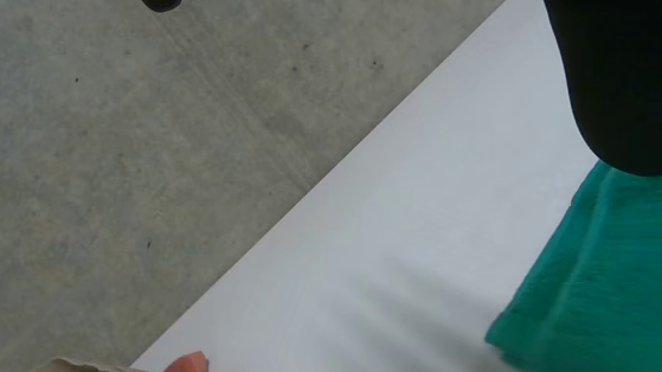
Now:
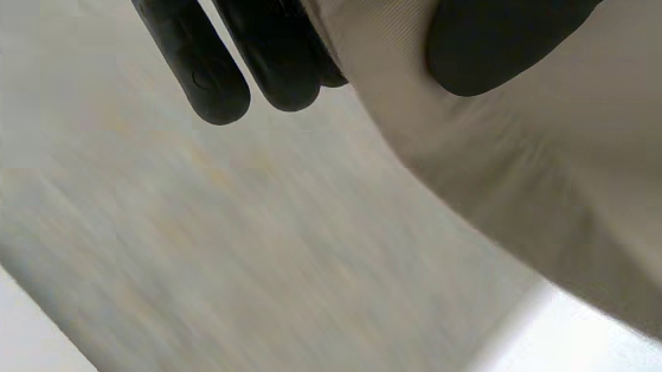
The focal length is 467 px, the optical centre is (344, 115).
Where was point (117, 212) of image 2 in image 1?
out of view
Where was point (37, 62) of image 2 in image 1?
out of view
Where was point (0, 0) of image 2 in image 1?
out of view
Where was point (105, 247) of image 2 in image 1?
out of view
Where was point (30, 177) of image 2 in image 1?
out of view
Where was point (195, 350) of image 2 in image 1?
out of view
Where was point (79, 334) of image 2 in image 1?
out of view
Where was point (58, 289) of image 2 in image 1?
out of view
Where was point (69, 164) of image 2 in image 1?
out of view
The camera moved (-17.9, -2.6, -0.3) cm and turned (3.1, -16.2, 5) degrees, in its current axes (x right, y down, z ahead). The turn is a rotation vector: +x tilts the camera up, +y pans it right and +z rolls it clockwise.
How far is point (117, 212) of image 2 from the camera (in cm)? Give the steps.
In image 1: out of view, so can't triangulate
Depth ≈ 60.4 cm
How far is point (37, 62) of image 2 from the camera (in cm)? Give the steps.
In image 1: out of view, so can't triangulate
Depth ≈ 61.4 cm
